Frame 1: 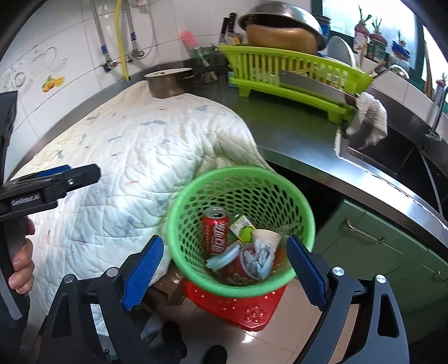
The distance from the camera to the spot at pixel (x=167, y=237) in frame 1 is twenty-nine centimetres.
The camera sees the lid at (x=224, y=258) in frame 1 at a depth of thirty-five centimetres.
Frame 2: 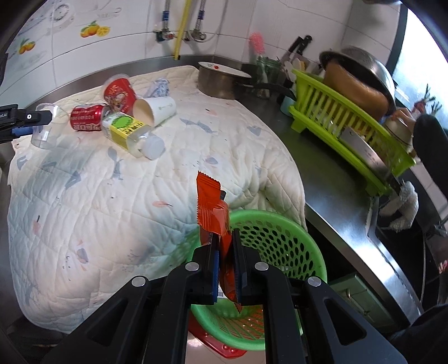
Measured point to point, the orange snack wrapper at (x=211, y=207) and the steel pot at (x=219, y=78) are forty-eight centimetres apart.
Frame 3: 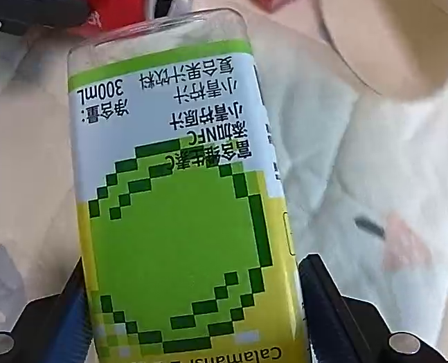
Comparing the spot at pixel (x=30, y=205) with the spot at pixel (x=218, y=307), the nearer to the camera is the spot at pixel (x=218, y=307).
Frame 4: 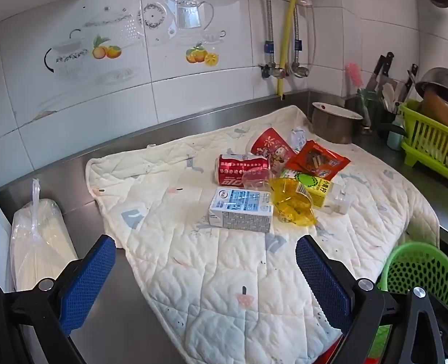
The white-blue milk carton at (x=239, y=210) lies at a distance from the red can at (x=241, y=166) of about twelve centimetres.
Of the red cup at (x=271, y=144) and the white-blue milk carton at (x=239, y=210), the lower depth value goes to the white-blue milk carton.
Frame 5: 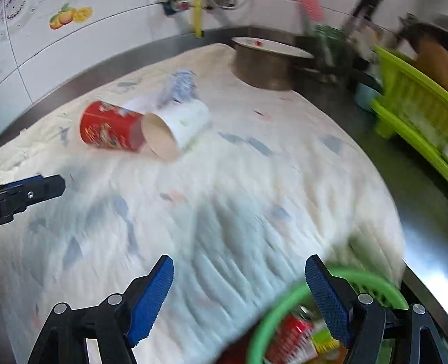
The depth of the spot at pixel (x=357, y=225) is twenty-two centimetres.
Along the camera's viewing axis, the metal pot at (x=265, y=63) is thirty-eight centimetres out.
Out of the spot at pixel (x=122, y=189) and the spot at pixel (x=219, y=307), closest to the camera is the spot at pixel (x=219, y=307).
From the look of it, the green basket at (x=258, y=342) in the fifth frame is nineteen centimetres from the camera.
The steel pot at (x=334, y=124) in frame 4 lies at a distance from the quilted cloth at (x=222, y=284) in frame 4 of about fifty-eight centimetres.
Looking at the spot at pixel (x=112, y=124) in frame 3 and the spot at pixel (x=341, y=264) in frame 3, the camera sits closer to the spot at pixel (x=112, y=124) in frame 3.
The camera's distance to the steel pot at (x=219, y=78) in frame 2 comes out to forty-five centimetres.
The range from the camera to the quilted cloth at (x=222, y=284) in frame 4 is twenty-nine centimetres.
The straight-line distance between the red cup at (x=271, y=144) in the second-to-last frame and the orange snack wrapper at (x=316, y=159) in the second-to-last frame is eleven centimetres.
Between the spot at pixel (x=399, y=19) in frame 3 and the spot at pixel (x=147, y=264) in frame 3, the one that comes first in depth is the spot at pixel (x=147, y=264) in frame 3.
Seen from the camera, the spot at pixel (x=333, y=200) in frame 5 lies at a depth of twenty-three centimetres.
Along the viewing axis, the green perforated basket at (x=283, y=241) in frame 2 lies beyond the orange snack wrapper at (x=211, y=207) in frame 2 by twenty-four centimetres.
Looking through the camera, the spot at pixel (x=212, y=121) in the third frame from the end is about ten centimetres away.
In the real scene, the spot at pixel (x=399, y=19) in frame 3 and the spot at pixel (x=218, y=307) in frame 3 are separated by thirteen centimetres, point to point.
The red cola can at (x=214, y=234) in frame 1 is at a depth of thirty-nine centimetres.
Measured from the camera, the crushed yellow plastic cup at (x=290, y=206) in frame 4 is thirty-eight centimetres away.
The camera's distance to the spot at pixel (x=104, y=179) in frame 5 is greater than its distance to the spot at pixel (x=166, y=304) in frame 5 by eleven centimetres.
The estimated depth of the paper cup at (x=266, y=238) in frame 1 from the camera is thirty-nine centimetres.
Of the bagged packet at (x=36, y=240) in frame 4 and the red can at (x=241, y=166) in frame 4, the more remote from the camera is the red can.
